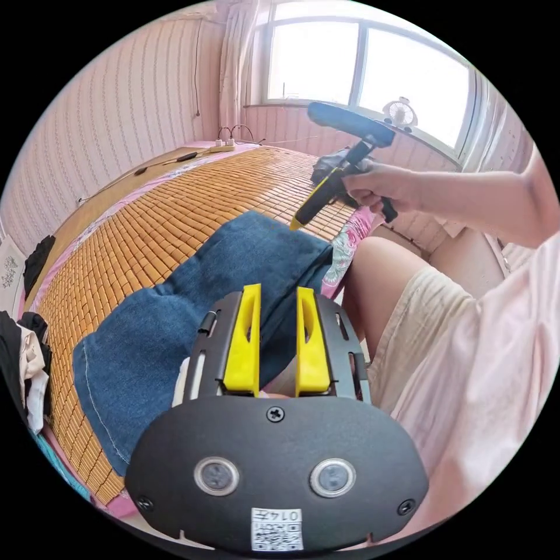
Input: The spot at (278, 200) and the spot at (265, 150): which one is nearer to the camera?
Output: spot at (278, 200)
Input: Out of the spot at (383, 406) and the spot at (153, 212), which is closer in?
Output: spot at (383, 406)
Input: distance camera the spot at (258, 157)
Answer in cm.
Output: 101.2
